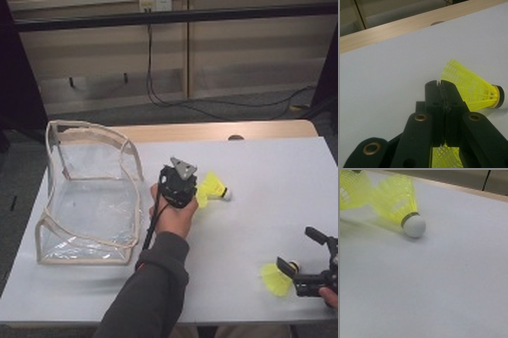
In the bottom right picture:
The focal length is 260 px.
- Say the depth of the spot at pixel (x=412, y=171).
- 175.9 cm
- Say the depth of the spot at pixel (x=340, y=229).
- 30.8 cm
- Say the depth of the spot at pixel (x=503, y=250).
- 30.8 cm
